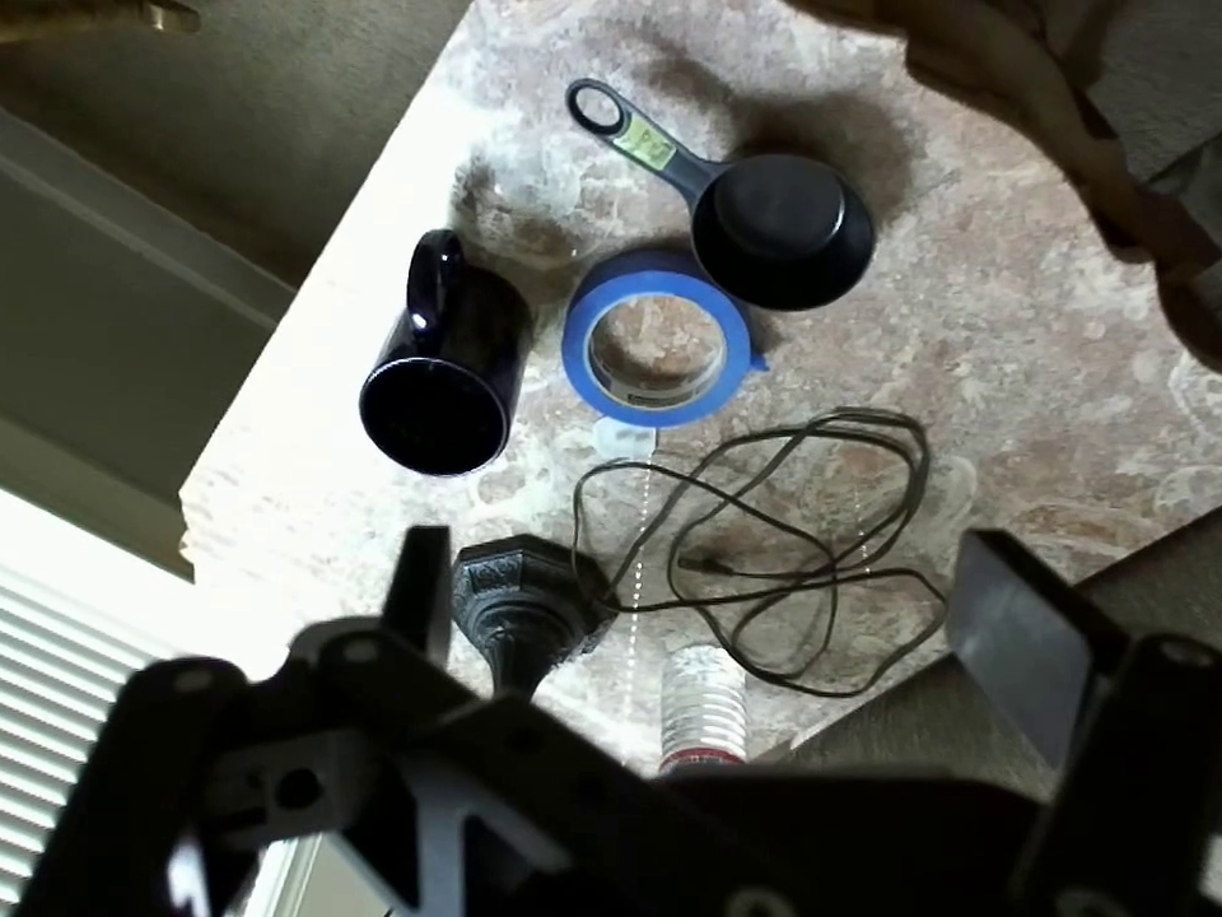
Input: A cursor meant for the black mug at (489, 317) was placed on the black measuring cup at (783, 236) by mistake. Which direction, as seen in this photo, corrects it: left or right?
Options: right | left
Output: left
Input: Which of the black measuring cup at (783, 236) or the blue tape roll at (581, 350) would come nearer the other if slid leftward in the camera's view?
Options: the black measuring cup | the blue tape roll
Output: the black measuring cup
